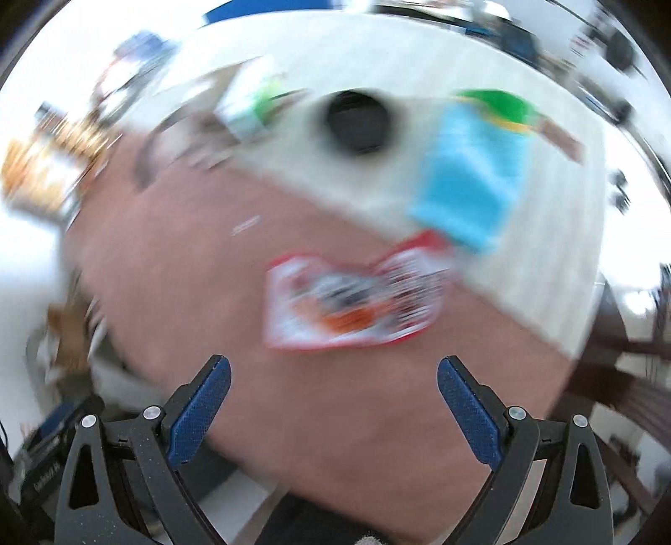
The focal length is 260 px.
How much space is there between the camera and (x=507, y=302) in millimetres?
203

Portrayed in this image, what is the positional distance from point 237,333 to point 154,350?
0.14 meters

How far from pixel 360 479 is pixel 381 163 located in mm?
322

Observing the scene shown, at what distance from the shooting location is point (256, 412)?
9.32 inches

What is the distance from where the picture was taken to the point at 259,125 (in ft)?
0.88

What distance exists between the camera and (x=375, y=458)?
210mm

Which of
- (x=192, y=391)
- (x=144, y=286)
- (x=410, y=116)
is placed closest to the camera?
(x=192, y=391)

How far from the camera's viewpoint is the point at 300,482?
0.22 metres

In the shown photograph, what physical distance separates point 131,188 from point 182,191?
5.85 inches

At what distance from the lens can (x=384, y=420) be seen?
0.699 ft

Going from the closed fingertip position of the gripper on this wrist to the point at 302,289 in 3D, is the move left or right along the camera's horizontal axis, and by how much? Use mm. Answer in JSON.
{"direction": "left", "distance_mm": 29}

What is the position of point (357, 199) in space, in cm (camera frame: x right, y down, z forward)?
(2.4, -8.1, 23.9)

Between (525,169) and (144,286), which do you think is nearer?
(525,169)

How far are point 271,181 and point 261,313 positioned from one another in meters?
0.14

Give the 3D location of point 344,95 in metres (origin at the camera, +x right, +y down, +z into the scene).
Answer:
(0.014, -0.220, 0.243)

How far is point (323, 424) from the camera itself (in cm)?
22.3

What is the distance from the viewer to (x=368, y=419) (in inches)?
8.51

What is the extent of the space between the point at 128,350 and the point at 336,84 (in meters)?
0.47

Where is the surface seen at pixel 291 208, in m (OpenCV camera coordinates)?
(-0.041, -0.076, 0.251)

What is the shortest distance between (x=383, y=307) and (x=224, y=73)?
0.46 m

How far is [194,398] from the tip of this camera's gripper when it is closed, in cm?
7.4

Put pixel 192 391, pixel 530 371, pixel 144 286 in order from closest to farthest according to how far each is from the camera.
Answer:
pixel 192 391
pixel 530 371
pixel 144 286

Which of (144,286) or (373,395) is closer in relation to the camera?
(373,395)

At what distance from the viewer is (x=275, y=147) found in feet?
0.87

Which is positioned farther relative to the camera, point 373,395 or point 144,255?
point 144,255

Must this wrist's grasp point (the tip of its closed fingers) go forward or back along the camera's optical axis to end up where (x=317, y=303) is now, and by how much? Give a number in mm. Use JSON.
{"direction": "forward", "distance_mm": 101}

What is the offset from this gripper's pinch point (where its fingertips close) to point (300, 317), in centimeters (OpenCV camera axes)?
(-3.0, -0.7, 10.1)
